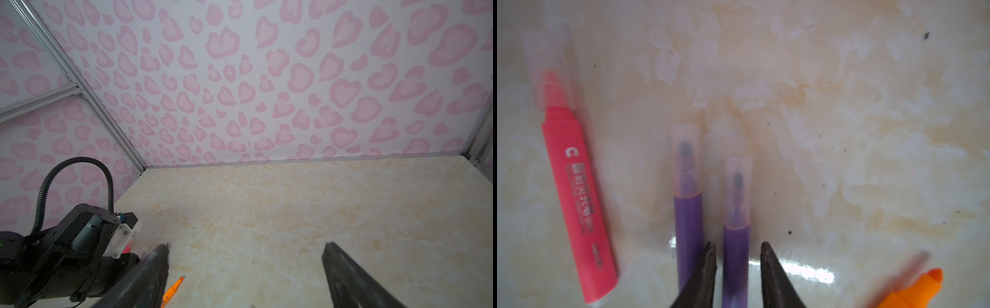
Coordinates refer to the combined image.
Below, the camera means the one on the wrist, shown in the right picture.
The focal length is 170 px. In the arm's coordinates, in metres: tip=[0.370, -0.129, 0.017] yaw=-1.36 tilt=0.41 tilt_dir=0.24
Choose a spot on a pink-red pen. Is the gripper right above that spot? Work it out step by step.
Pink-red pen: pixel (577, 203)
Going straight down, the gripper lands at: (736, 249)
Error right in the picture: about -0.086 m
Error up in the picture: about 0.025 m
Picture right, in the arm's axes = (cos(yaw), sin(yaw)) = (cos(-1.36), sin(-1.36)) = (0.209, -0.978)
Picture up, in the arm's axes = (-sin(yaw), cos(yaw)) = (0.978, 0.209)
Move = error right * picture right + error up * picture up = -0.086 * (0.209, -0.978) + 0.025 * (0.978, 0.209) = (0.006, 0.089) m
Goal = tip + move = (0.370, -0.129) + (0.006, 0.089) = (0.376, -0.040) m
Length of the move = sqrt(0.006^2 + 0.089^2) = 0.089 m
Lined up (within 0.02 m)? 0.089 >= 0.02, so no
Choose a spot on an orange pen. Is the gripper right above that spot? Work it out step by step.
Orange pen: pixel (912, 290)
Going straight down, the gripper lands at: (736, 249)
Error right in the picture: about 0.100 m
Error up in the picture: about -0.021 m
Picture right, in the arm's axes = (cos(yaw), sin(yaw)) = (cos(-1.36), sin(-1.36)) = (0.209, -0.978)
Picture up, in the arm's axes = (-sin(yaw), cos(yaw)) = (0.978, 0.209)
Move = error right * picture right + error up * picture up = 0.100 * (0.209, -0.978) + (-0.021) * (0.978, 0.209) = (0.000, -0.102) m
Goal = tip + move = (0.370, -0.129) + (0.000, -0.102) = (0.370, -0.231) m
Length of the move = sqrt(0.000^2 + (-0.102)^2) = 0.102 m
Lined up (within 0.02 m)? 0.102 >= 0.02, so no
